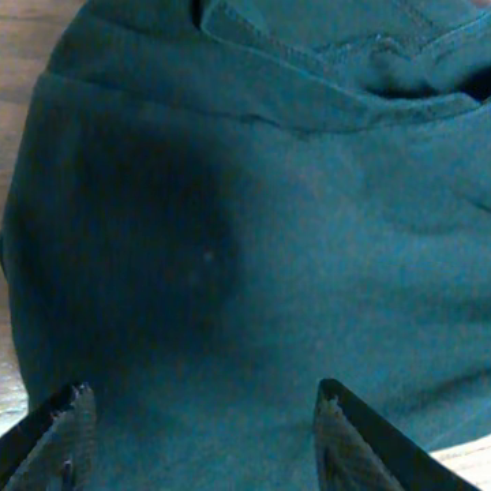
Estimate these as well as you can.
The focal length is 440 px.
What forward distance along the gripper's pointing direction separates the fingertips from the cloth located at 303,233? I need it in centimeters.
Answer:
7.6 cm
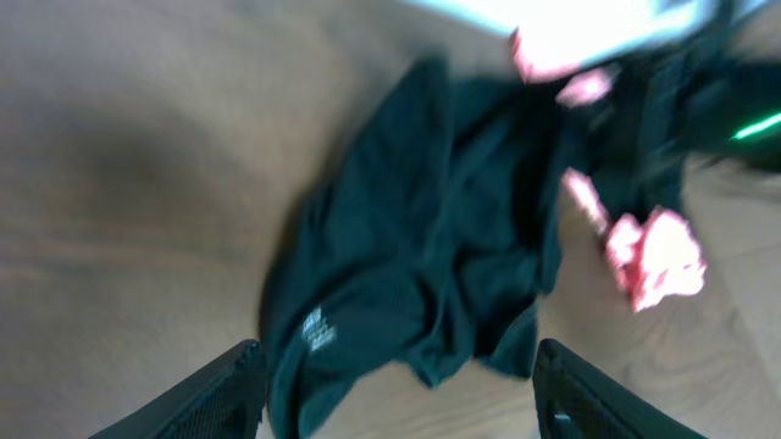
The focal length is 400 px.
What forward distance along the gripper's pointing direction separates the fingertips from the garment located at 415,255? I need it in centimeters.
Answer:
24.7 cm
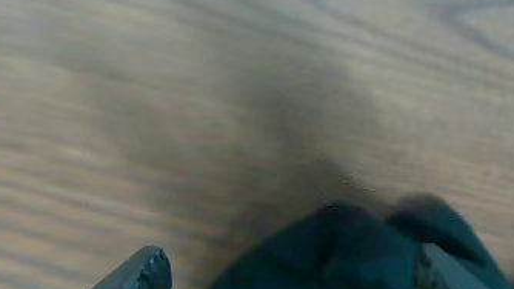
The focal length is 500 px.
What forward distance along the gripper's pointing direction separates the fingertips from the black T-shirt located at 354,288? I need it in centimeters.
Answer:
10.7 cm
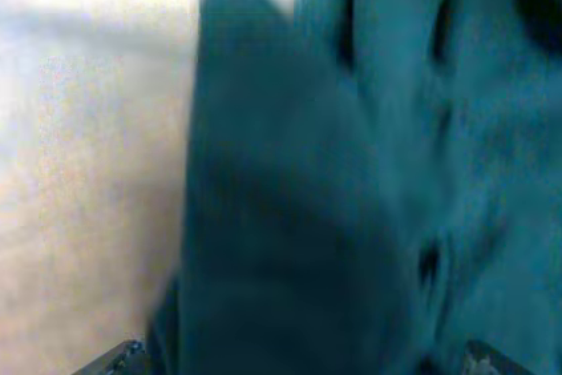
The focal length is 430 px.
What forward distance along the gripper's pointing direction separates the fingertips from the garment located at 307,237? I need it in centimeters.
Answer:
9.1 cm
